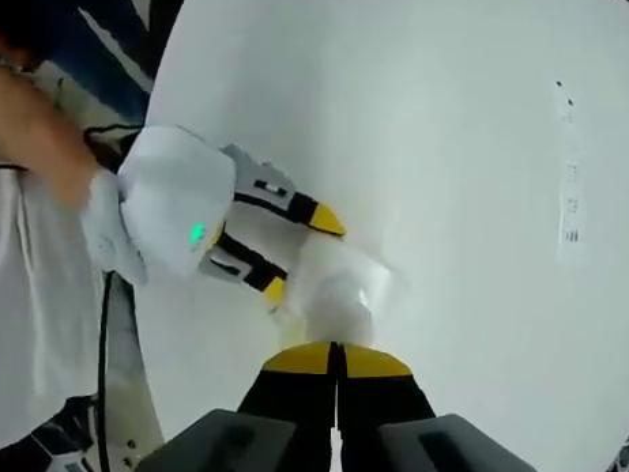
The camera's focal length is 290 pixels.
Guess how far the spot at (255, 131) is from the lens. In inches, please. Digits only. 12.5
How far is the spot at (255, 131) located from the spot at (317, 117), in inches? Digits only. 3.0
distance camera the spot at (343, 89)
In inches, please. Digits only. 12.1
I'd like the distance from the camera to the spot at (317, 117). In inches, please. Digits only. 12.2
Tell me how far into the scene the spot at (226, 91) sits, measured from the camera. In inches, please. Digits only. 12.5
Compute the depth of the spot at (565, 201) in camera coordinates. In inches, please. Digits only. 11.4
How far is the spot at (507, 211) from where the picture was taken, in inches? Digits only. 11.8
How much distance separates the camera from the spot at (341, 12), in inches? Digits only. 11.8
